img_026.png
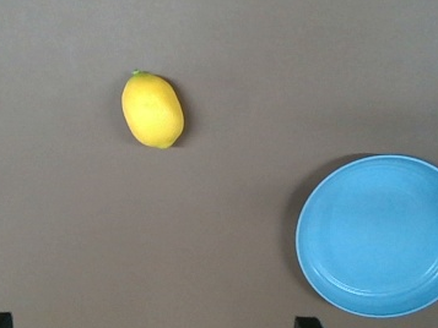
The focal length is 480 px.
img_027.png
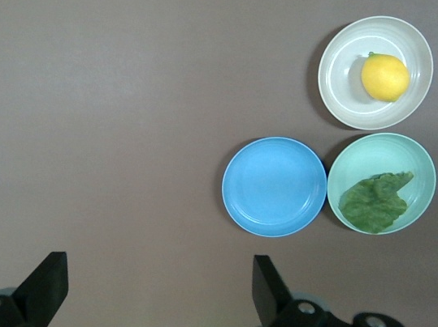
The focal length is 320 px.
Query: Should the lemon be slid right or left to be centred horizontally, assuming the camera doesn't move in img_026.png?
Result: right
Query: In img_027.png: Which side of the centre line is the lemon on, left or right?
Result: right
